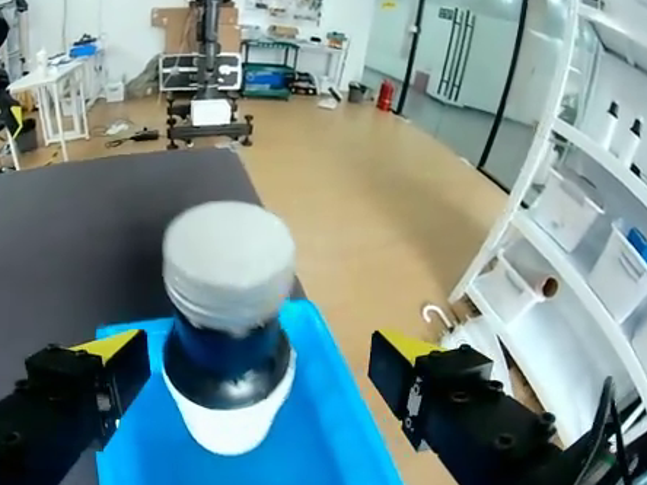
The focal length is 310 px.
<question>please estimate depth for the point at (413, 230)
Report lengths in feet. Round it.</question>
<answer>6 ft</answer>
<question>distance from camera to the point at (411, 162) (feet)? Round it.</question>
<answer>9 ft</answer>
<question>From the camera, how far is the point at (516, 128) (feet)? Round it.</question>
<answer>8 ft</answer>
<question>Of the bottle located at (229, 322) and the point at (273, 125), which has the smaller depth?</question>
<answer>The bottle located at (229, 322)</answer>
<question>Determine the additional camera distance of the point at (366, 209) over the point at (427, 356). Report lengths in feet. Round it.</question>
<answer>6 ft</answer>
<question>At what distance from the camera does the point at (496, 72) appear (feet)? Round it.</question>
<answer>8 ft</answer>
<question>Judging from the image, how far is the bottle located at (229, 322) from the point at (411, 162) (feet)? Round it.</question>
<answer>9 ft</answer>
